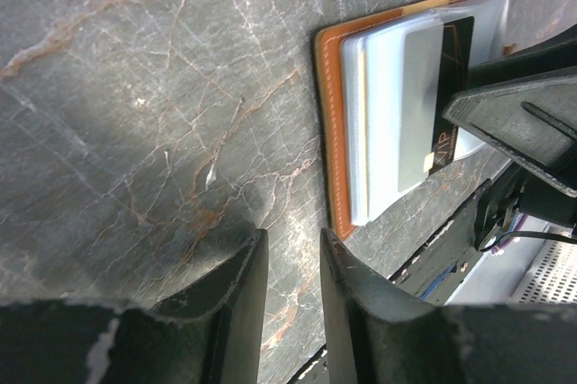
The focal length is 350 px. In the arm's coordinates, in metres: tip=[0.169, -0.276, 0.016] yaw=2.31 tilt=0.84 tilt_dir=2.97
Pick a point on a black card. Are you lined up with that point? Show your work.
Black card: at (457, 39)
Where the gripper would land, going straight down: (276, 227)
Error right in the picture ≈ 0.104 m
Error up in the picture ≈ 0.078 m
Picture right, in the arm's axes = (cos(yaw), sin(yaw)) = (cos(2.31), sin(2.31)) = (-0.674, 0.739)
Picture up, in the arm's axes = (-sin(yaw), cos(yaw)) = (-0.739, -0.674)
Move = error right * picture right + error up * picture up = 0.104 * (-0.674, 0.739) + 0.078 * (-0.739, -0.674) = (-0.128, 0.024) m
Goal = tip + move = (0.169, -0.276) + (-0.128, 0.024) = (0.041, -0.252) m
Distance to move = sqrt((-0.128)^2 + 0.024^2) = 0.130 m
Lined up (within 0.02 m)? 0.130 >= 0.02, so no
